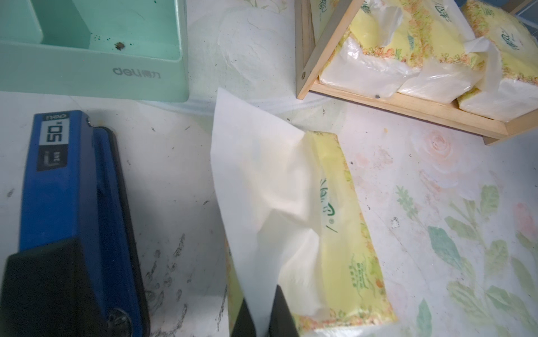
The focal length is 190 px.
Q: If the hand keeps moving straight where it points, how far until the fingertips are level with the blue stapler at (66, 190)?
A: 0.9 inches.
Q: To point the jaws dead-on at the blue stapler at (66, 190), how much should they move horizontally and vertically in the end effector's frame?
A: 4.0 inches left, 1.6 inches up.
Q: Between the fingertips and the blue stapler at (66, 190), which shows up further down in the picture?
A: The fingertips.
